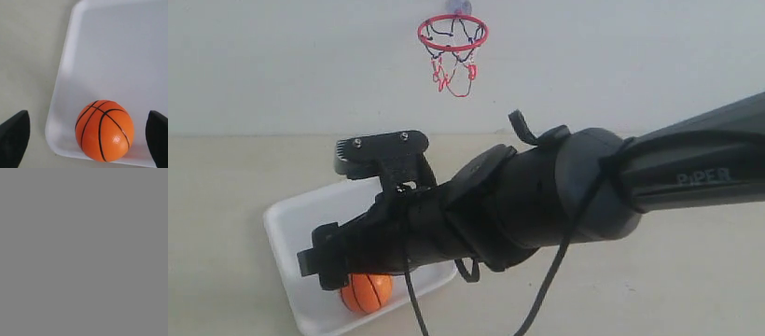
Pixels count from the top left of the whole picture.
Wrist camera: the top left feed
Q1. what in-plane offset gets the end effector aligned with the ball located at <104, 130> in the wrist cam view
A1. 1.3 centimeters right, then 2.1 centimeters down.

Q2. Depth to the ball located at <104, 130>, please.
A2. Around 14.5 centimeters.

